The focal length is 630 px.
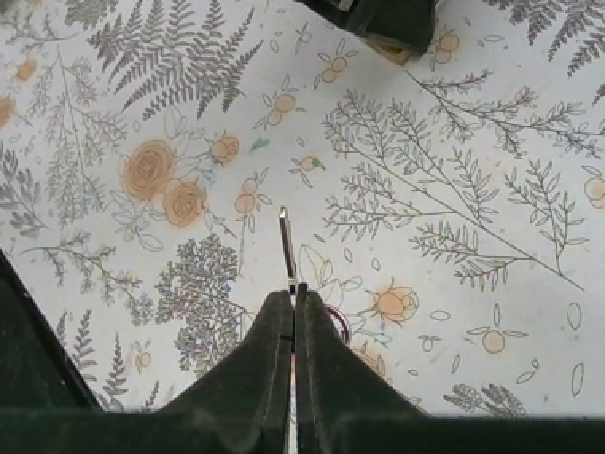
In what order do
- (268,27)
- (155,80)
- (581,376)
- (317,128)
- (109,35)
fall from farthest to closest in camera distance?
1. (109,35)
2. (155,80)
3. (268,27)
4. (317,128)
5. (581,376)

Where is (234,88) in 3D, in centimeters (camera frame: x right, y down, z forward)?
(-4.0, -8.2, 37.2)

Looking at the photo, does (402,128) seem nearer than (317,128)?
Yes

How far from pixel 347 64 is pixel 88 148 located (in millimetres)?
189

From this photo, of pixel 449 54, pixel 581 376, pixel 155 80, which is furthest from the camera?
pixel 155 80

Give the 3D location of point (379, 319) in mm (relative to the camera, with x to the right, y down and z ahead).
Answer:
(35, 42, 288)

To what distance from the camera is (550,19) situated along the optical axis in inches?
11.48

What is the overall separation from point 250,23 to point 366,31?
141mm

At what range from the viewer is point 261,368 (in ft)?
0.313

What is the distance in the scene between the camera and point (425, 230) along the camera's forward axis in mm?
290

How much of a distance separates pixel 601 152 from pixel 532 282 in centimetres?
6.3

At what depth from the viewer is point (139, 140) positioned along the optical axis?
15.65 inches

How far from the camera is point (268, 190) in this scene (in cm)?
33.9

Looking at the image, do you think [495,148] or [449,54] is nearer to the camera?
[495,148]

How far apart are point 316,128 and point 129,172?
13.0 centimetres

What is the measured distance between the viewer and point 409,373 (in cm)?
27.4

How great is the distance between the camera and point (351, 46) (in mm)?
341

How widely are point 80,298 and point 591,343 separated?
28.4 centimetres

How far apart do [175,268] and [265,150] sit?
8.3 cm

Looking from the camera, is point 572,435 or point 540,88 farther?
point 540,88

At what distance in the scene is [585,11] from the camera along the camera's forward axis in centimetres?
28.4

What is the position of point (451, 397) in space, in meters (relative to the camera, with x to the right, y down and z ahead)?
(0.063, 0.072, 0.263)

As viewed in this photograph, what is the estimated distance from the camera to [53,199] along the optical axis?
16.53 inches
